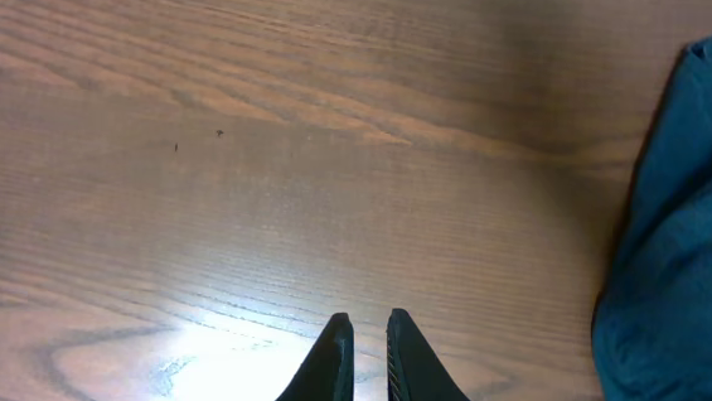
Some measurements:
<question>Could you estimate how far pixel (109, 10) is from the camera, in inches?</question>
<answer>14.0in or so.</answer>
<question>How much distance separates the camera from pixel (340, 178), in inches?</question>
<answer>Roughly 13.5in.</answer>
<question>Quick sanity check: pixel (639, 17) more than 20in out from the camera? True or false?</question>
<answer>false</answer>
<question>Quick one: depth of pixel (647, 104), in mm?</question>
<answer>Depth: 350mm.</answer>
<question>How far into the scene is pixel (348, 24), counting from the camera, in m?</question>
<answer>About 0.356m from the camera.</answer>
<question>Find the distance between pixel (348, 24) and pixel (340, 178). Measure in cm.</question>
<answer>That's roughly 13.6cm.</answer>
